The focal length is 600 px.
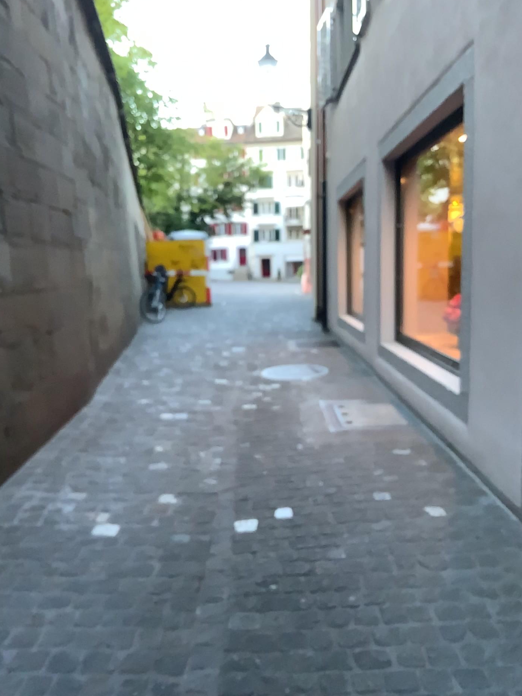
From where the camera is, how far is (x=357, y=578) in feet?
7.48

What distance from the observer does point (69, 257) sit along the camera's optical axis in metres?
4.84

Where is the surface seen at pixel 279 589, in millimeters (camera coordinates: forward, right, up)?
(2241, 67, -889)

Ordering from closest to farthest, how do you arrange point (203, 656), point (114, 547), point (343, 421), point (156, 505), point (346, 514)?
point (203, 656), point (114, 547), point (346, 514), point (156, 505), point (343, 421)

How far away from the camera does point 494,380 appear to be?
9.50ft

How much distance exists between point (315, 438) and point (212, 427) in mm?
787

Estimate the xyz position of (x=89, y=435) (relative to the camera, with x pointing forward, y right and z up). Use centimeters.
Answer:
(407, -115, -59)

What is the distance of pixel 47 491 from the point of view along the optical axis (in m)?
3.15

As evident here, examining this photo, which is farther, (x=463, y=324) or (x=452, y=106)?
(x=452, y=106)

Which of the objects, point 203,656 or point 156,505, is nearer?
point 203,656

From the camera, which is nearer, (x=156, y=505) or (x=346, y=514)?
(x=346, y=514)

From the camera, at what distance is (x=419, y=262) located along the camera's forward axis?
15.3 ft

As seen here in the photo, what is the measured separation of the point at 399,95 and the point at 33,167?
2741 millimetres

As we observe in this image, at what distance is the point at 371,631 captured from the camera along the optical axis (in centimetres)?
197

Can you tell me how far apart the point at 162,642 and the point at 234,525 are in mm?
848

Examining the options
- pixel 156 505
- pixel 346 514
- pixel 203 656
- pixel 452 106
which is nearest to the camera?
pixel 203 656

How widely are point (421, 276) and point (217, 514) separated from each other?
103 inches

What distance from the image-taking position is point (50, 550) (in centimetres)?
256

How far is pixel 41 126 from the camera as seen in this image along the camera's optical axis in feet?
14.4

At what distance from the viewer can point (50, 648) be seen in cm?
194

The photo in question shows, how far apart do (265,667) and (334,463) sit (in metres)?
1.73

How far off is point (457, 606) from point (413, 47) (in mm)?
3601

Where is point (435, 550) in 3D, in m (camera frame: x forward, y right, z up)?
(2.44, 0.70, -0.81)
